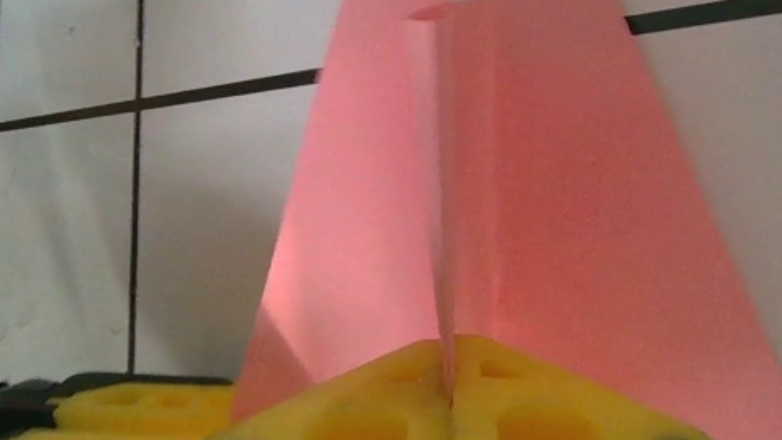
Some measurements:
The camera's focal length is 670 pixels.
Query: How much approach distance remains between the fingertips and the paper at (492,168) in centimetres?
Result: 4.9
Query: Say the move that gets the fingers lined up with the paper at (492,168). Answer in centimetres. Use signs: + is right and down.
Result: [1.0, -0.5]
